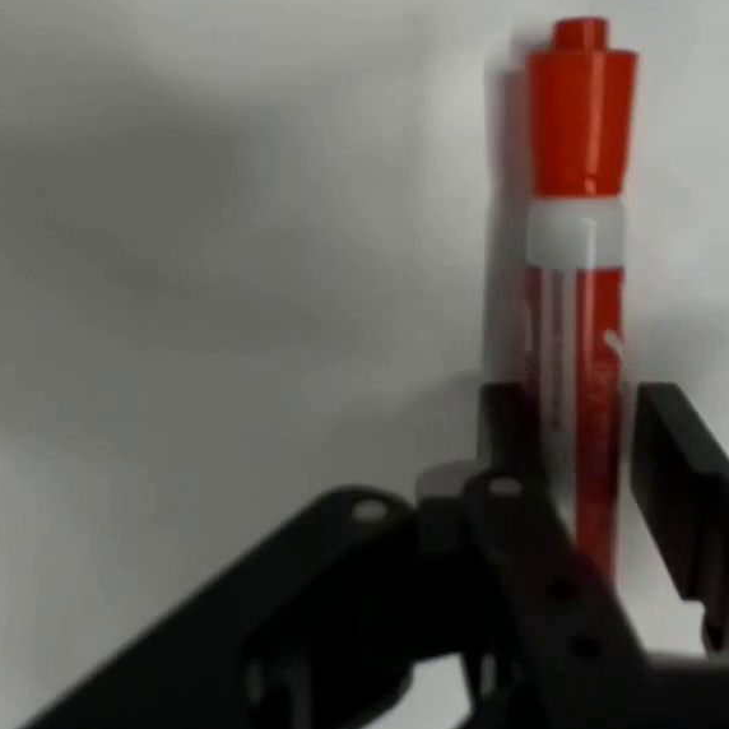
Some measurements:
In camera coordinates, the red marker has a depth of 0.148 metres.
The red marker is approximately 0.016 metres in width.
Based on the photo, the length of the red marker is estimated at 0.079 metres.
